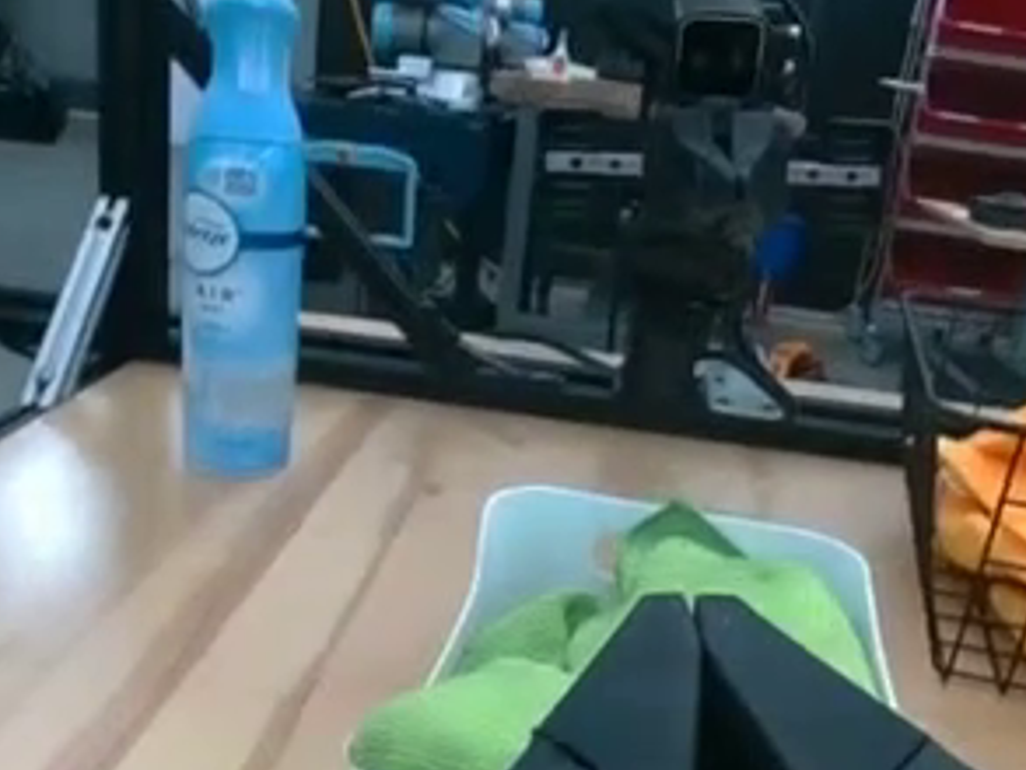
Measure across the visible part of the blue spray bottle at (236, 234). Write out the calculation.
True size ~ 5.9 cm
Edges: (180, 234), (302, 234)
Apparent size = 302 - 180 = 122 px
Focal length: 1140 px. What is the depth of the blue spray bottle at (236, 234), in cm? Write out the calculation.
Depth = focal length * true size / apparent size = 1140 * 5.9 / 122 = 55.1 cm
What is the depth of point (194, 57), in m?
0.693
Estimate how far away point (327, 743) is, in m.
0.392
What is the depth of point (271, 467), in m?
0.606
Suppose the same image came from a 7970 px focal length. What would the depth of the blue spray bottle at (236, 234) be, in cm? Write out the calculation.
Depth = focal length * true size / apparent size = 7970 * 5.9 / 122 = 385.4 cm
